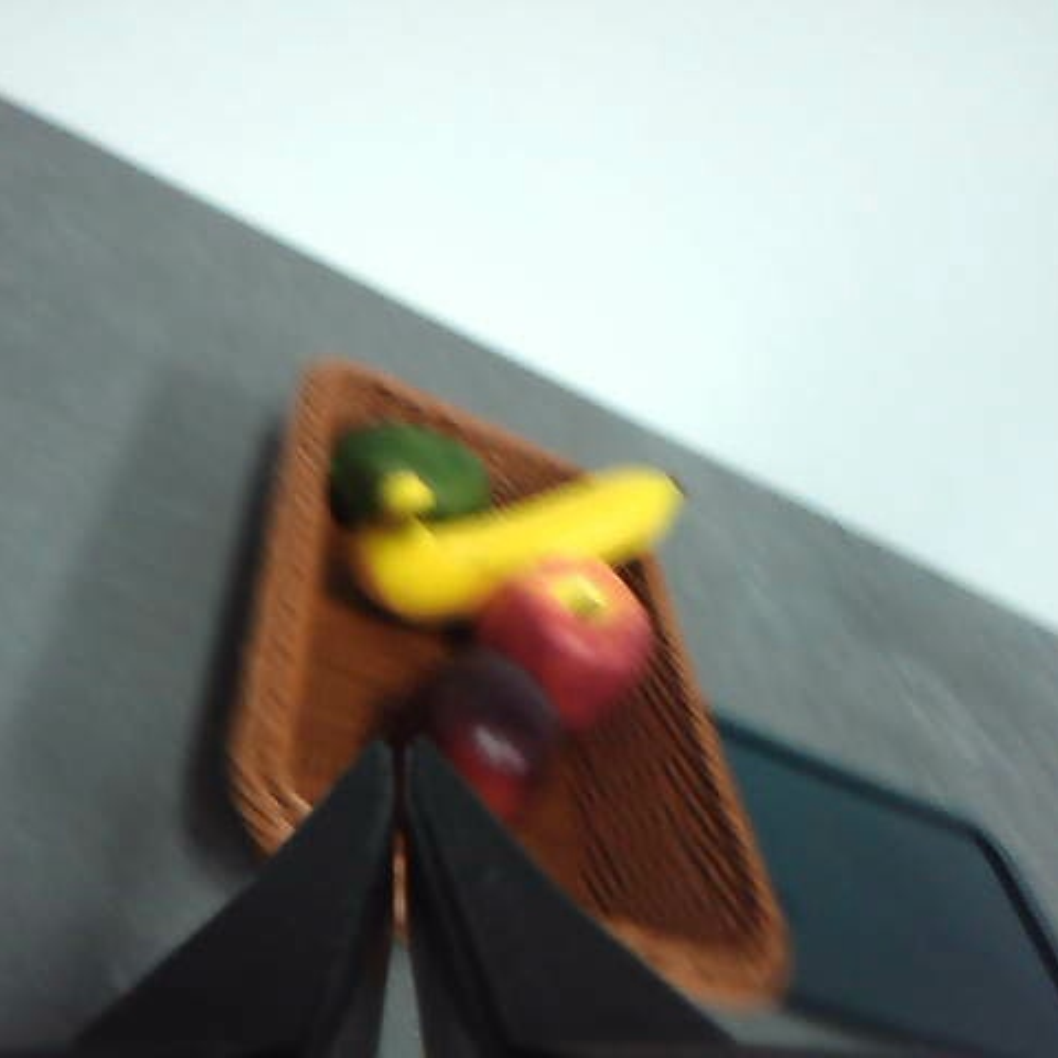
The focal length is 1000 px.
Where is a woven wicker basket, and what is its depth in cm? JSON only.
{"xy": [635, 825], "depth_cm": 38.7}
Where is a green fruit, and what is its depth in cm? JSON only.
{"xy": [450, 486], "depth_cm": 45.8}
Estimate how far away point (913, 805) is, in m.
0.569
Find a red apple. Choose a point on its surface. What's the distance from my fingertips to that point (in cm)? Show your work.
Where the fingertips would meet: at (408, 770), depth ≈ 12.3 cm
Red apple: at (567, 618), depth ≈ 39.1 cm
Forward = object depth - fingertip depth = 39.1 - 12.3 = 26.8 cm
Right of the fingertips ≈ 6.4 cm
Down from the fingertips ≈ 0.5 cm
Total distance = √(forward² + right² + down²) = √(26.8² + 6.4² + 0.5²) = 27.6 cm
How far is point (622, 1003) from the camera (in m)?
0.071
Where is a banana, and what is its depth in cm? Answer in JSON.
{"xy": [430, 574], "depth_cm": 40.2}
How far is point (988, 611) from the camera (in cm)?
91.1
